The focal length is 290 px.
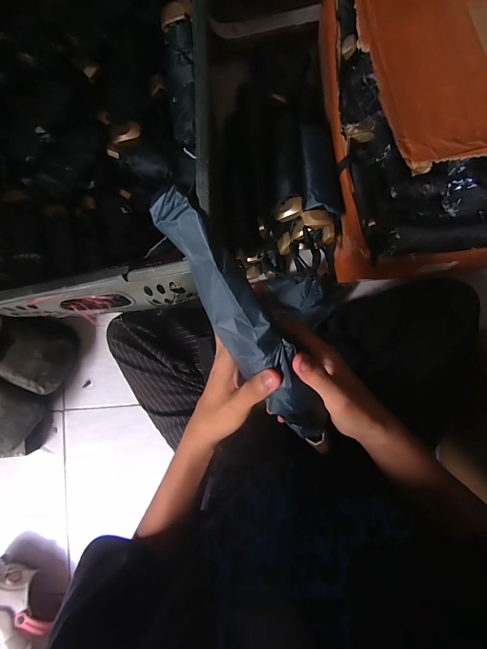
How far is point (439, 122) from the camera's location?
31.6cm

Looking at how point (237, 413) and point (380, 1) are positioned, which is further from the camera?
point (380, 1)

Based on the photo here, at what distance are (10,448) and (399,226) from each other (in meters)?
0.808

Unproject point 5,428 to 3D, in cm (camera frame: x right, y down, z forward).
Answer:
(-46.8, 20.5, 57.9)

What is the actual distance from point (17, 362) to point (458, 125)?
76.8 centimetres

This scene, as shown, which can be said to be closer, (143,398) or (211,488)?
(211,488)

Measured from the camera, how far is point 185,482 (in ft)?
0.959

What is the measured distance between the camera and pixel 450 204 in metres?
0.401

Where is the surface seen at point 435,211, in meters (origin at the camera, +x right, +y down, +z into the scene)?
(0.276, -0.162, 0.425)

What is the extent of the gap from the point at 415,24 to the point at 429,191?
19.7 centimetres

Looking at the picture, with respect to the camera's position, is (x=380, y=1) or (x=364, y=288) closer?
(x=380, y=1)

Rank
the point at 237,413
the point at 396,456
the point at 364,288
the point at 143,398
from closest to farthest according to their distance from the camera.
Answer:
the point at 237,413 → the point at 396,456 → the point at 143,398 → the point at 364,288

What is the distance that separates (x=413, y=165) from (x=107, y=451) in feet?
2.482

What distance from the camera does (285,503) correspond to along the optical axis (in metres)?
0.312

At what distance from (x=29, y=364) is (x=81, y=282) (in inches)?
14.43

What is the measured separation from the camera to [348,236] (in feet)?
1.621

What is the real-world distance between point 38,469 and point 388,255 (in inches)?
33.70

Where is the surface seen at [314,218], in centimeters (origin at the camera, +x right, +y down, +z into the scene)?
(11.5, -17.2, 47.6)

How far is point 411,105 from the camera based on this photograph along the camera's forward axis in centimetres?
32.4

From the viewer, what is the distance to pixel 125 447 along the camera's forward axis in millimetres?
660

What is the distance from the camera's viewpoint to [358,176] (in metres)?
0.469

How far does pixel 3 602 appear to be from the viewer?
57.8 cm

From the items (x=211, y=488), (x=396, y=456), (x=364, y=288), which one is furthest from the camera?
(x=364, y=288)
